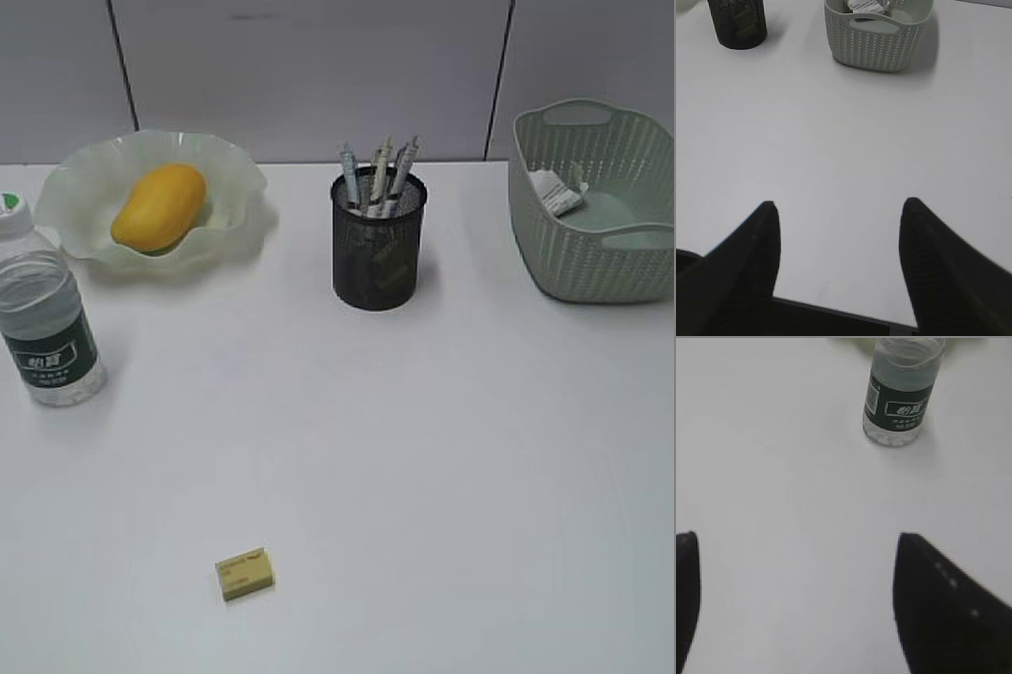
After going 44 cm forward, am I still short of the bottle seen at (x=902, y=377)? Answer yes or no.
No

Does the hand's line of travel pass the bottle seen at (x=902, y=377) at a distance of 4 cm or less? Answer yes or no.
No

